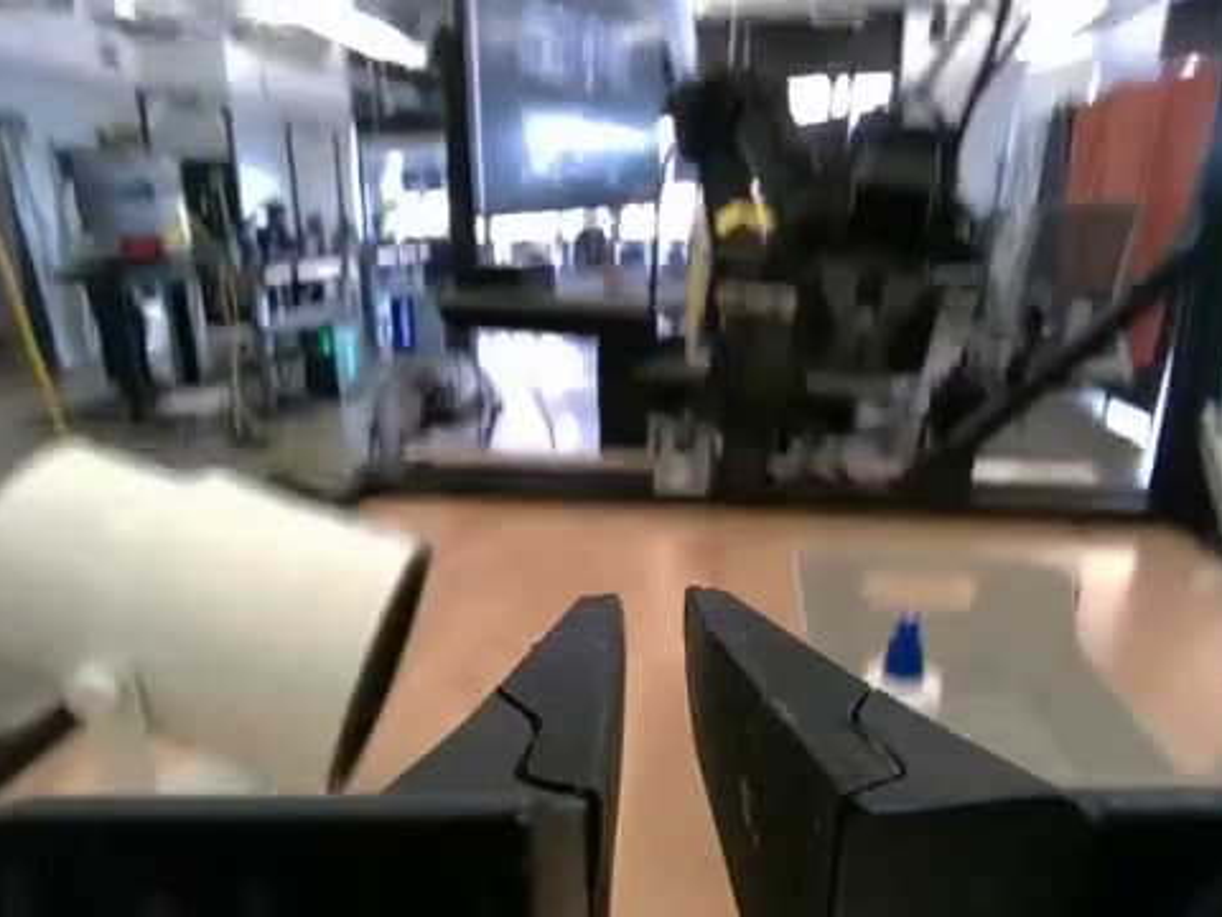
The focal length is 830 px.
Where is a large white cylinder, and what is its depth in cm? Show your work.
Location: (184, 612)
Edge pixels: (148, 697), (228, 469)
Size in the image = √((228 - 148)² + (697 - 469)²) = 242 px
Physical size ≈ 9.3 cm
Distance = focal length · physical size / size in the image = 830 · 9.3 / 242 = 31.9 cm
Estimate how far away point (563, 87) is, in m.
1.41
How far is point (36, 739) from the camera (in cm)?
42.5
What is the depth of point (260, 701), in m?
0.29
